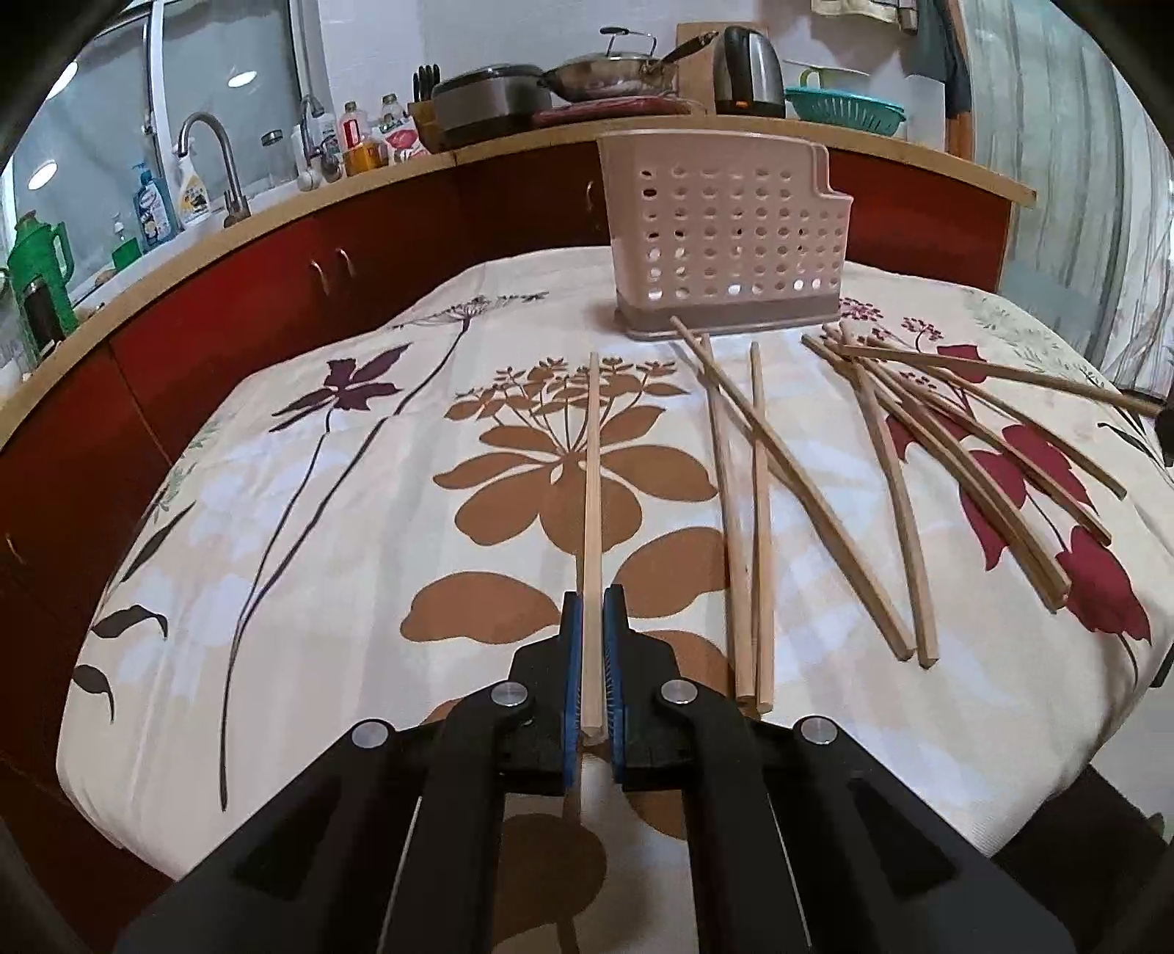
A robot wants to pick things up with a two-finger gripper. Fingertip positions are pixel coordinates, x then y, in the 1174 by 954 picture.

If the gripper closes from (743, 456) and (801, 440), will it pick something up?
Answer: Yes

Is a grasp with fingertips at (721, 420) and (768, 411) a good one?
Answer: Yes

